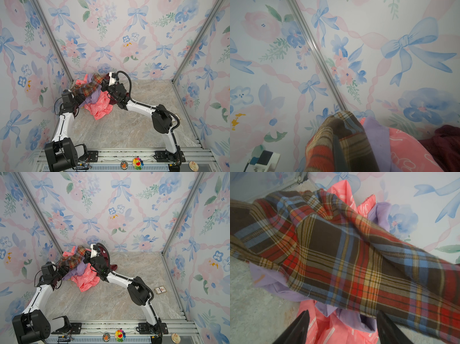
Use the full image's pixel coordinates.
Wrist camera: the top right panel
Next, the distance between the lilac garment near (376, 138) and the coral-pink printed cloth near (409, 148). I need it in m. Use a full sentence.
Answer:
The 3D distance between the lilac garment near (376, 138) and the coral-pink printed cloth near (409, 148) comes to 0.082 m.
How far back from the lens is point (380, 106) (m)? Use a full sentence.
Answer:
The distance between the lens and point (380, 106) is 0.487 m.
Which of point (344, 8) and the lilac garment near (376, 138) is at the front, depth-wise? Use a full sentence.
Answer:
In the depth comparison of point (344, 8) and the lilac garment near (376, 138), the closer one is the lilac garment near (376, 138).
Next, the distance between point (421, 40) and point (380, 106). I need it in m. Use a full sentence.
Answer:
The vector from point (421, 40) to point (380, 106) has a length of 0.281 m.
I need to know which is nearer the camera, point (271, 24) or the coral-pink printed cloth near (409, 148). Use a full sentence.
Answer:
Out of point (271, 24) and the coral-pink printed cloth near (409, 148), closest to the camera is the coral-pink printed cloth near (409, 148).
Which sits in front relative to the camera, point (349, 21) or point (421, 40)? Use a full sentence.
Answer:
The nearer to the camera, of point (349, 21) and point (421, 40), is point (421, 40).
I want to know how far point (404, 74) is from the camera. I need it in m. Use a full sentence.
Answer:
In camera coordinates, point (404, 74) has a depth of 0.373 m.
